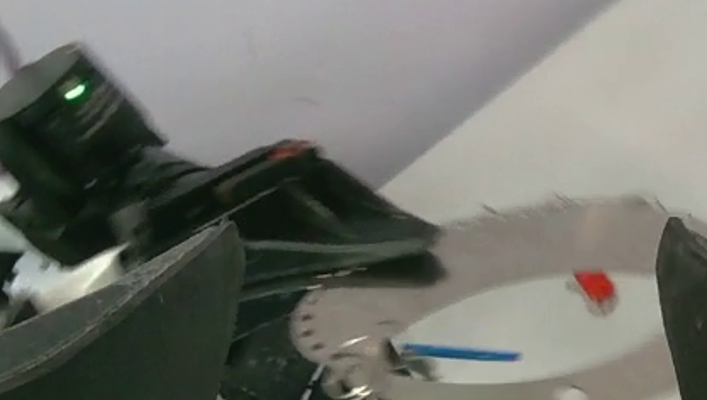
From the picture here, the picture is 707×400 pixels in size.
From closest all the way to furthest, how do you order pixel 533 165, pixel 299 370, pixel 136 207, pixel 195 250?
1. pixel 195 250
2. pixel 136 207
3. pixel 299 370
4. pixel 533 165

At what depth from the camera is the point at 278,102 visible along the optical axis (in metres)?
0.854

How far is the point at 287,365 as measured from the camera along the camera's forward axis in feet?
1.894

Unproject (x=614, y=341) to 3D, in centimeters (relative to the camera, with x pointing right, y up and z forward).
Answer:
(20.8, -11.3, 56.6)

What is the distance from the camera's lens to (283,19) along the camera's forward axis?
2.663 ft

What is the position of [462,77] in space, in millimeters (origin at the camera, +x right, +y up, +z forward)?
(140, 157, 919)

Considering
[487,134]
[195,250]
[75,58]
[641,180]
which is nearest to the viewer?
[195,250]

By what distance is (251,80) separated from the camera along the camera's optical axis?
0.832 meters

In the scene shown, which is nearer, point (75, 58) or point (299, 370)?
point (75, 58)

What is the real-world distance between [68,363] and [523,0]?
2.919 ft

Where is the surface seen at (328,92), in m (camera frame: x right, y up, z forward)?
(-0.027, 0.127, 0.869)

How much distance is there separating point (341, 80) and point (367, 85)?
0.033 metres

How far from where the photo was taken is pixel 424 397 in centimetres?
24.8

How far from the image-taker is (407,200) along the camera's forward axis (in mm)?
827

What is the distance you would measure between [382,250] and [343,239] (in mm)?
20

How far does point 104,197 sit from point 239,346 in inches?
8.73

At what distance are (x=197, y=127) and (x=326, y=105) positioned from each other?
148 millimetres

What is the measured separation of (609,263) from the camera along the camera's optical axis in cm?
27.6

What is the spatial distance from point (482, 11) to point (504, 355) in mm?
457

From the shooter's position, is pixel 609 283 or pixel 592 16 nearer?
pixel 609 283

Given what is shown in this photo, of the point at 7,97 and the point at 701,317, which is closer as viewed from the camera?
the point at 701,317

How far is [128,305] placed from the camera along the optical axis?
10.5 centimetres

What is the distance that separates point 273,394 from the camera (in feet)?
1.884
